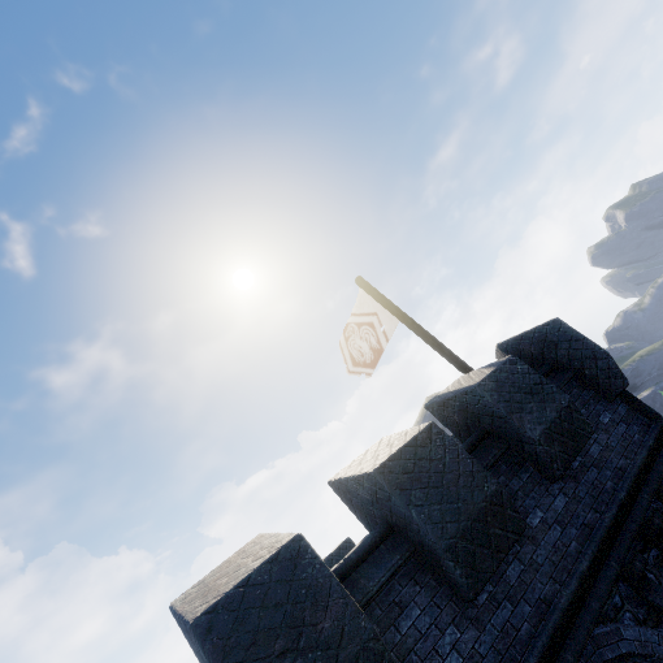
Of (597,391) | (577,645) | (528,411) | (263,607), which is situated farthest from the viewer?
(597,391)

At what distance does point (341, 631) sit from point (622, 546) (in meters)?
4.56

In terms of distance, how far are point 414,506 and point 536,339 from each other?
5.26m

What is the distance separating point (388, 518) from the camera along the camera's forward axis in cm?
534

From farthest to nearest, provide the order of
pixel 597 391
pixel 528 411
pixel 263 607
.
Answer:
pixel 597 391
pixel 528 411
pixel 263 607

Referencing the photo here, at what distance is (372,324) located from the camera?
36.6 feet

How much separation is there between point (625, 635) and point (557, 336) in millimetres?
5097

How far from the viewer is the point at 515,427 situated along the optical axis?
6414mm

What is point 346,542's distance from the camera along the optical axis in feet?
48.8

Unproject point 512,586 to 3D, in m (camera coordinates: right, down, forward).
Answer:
(2.27, 3.23, 5.08)

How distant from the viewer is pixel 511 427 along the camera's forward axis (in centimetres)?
647

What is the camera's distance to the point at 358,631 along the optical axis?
394cm

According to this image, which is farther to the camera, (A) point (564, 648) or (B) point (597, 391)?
(B) point (597, 391)

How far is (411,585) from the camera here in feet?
15.8

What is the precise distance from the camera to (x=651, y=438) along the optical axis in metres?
7.42

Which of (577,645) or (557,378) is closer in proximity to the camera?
(577,645)

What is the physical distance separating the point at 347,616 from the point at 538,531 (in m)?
3.22

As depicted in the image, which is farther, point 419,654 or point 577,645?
point 577,645

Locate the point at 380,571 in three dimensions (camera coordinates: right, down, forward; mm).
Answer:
(581, 2872, 4813)

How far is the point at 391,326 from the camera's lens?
10.7m

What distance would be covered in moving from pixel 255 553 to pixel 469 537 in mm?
2573

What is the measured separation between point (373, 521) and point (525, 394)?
129 inches

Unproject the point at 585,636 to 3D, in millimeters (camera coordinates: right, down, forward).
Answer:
(3098, 3738, 4917)
